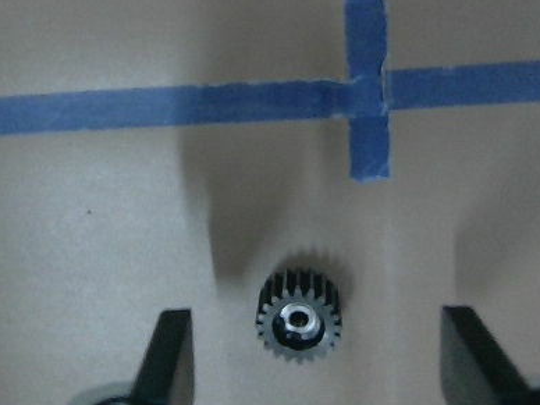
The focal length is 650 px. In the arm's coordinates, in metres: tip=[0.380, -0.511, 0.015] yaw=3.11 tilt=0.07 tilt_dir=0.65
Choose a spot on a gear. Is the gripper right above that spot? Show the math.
Gear: at (299, 315)
Where the gripper would land: (314, 331)
Gap right in the image ~ -0.004 m
Gap up in the image ~ 0.004 m
Image right, in the arm's axes = (cos(yaw), sin(yaw)) = (cos(3.11), sin(3.11)) = (-1.000, 0.032)
Image up, in the arm's axes = (-sin(yaw), cos(yaw)) = (-0.032, -1.000)
Move = gap right * image right + gap up * image up = -0.004 * (-1.000, 0.032) + 0.004 * (-0.032, -1.000) = (0.004, -0.004) m
Goal = tip + move = (0.380, -0.511) + (0.004, -0.004) = (0.384, -0.515) m
Length of the move = sqrt(0.004**2 + (-0.004)**2) = 0.006 m
Lined up (within 0.02 m)? 0.006 < 0.02, so yes
